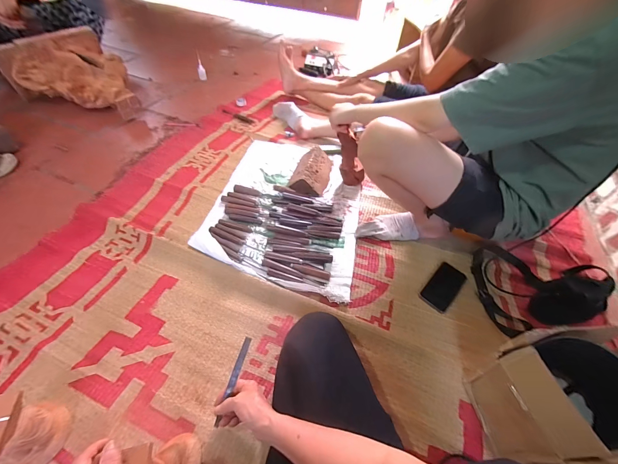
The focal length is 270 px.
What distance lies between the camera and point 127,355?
0.589 meters

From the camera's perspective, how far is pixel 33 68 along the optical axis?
108.3 centimetres

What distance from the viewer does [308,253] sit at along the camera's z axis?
77.9 cm

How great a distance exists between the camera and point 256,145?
3.644ft

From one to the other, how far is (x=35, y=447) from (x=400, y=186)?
83.8 centimetres

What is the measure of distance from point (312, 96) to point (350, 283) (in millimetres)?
962

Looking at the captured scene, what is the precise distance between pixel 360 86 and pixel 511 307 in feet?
3.473

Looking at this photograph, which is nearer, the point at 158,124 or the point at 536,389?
the point at 536,389

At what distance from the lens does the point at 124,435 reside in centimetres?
49.3

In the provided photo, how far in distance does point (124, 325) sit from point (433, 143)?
0.813 m

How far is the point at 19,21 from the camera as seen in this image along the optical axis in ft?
3.473

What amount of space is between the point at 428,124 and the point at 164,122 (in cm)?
110.3

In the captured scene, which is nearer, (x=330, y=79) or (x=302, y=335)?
(x=302, y=335)

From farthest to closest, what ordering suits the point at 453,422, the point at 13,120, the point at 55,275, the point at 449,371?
the point at 13,120 > the point at 55,275 > the point at 449,371 > the point at 453,422

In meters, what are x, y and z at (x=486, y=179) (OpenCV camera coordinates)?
(0.423, -0.125, 0.635)

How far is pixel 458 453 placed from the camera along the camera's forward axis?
51.1cm

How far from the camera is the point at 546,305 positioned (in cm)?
71.9

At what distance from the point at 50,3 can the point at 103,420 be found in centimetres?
174.8

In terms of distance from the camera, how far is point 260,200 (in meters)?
0.904

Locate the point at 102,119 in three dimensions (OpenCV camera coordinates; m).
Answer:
(-0.953, -0.521, 1.229)

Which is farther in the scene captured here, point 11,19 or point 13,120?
point 13,120

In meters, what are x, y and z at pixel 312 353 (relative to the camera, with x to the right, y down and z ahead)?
(0.006, 0.224, 0.491)

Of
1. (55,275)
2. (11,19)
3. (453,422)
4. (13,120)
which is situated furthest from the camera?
(13,120)
